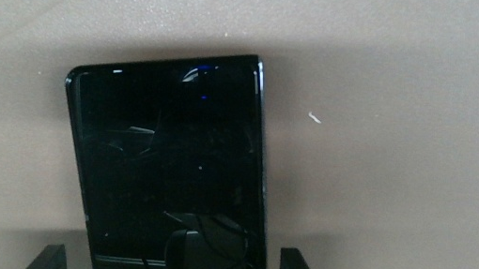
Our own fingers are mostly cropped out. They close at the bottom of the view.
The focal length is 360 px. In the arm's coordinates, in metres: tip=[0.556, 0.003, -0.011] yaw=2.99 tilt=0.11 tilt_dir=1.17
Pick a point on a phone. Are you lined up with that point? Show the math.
Phone: at (167, 131)
Where the gripper would land: (176, 256)
Error right in the picture: about 0.001 m
Error up in the picture: about 0.063 m
Picture right, in the arm's axes = (cos(yaw), sin(yaw)) = (cos(2.99), sin(2.99)) = (-0.989, 0.151)
Picture up, in the arm's axes = (-sin(yaw), cos(yaw)) = (-0.151, -0.989)
Move = error right * picture right + error up * picture up = 0.001 * (-0.989, 0.151) + 0.063 * (-0.151, -0.989) = (-0.011, -0.062) m
Target = tip + move = (0.556, 0.003) + (-0.011, -0.062) = (0.545, -0.059) m
Distance to move = sqrt((-0.011)^2 + (-0.062)^2) = 0.063 m
Lined up (within 0.02 m)? 0.063 >= 0.02, so no
